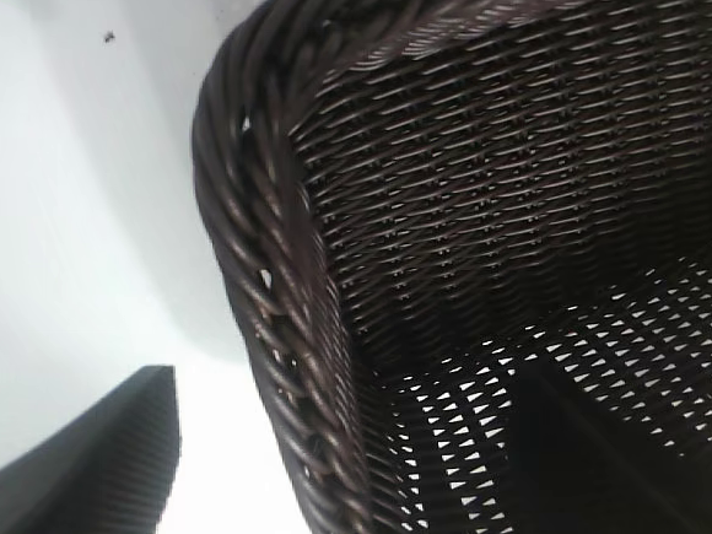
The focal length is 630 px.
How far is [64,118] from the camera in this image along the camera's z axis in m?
0.215

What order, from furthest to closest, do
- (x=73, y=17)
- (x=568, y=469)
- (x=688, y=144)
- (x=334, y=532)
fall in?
(x=688, y=144) → (x=73, y=17) → (x=334, y=532) → (x=568, y=469)

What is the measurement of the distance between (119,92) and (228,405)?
134 mm

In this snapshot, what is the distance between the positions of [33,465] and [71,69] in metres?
0.166

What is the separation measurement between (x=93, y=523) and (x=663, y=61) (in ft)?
0.874

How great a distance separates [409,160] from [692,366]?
5.50 inches

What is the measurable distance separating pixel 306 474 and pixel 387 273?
11.9cm

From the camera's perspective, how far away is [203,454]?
277 mm

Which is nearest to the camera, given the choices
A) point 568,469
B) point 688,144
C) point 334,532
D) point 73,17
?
point 568,469

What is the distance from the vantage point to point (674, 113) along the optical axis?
27.1 cm

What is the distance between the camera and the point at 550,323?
287 mm

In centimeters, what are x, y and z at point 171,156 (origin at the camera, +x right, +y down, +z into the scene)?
(-6.7, -4.0, 23.0)

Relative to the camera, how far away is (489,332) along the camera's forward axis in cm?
28.2

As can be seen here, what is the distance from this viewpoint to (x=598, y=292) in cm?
29.3

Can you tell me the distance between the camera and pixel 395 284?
258 mm

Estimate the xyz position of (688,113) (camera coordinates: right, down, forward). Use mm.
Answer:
(142, -66, 273)

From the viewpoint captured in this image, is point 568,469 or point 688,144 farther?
point 688,144

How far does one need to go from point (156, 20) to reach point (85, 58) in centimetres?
2.7

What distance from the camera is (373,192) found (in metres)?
0.240

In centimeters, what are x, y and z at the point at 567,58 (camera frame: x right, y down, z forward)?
(8.2, -8.1, 24.8)

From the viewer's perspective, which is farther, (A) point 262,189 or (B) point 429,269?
(B) point 429,269

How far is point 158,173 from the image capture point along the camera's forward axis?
23.1 centimetres

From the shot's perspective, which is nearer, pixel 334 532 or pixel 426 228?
pixel 334 532
